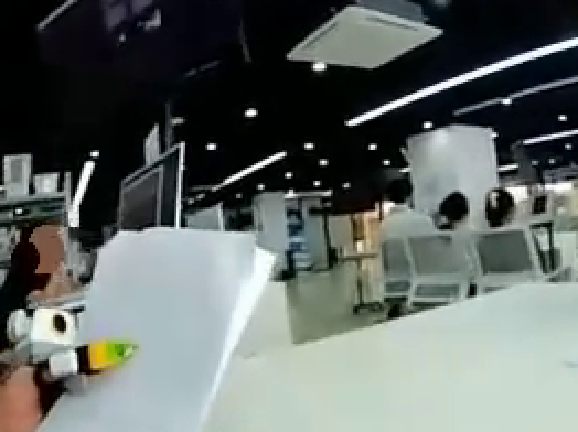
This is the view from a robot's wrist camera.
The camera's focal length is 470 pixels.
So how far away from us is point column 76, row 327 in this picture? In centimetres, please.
51.7 centimetres from the camera.
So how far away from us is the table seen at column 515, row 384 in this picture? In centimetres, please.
41.7 centimetres from the camera.
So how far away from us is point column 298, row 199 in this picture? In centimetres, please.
555.0 centimetres from the camera.
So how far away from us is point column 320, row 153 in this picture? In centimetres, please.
552.7 centimetres from the camera.
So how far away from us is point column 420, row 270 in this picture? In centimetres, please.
327.9 centimetres from the camera.
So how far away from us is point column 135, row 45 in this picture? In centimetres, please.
88.7 centimetres from the camera.
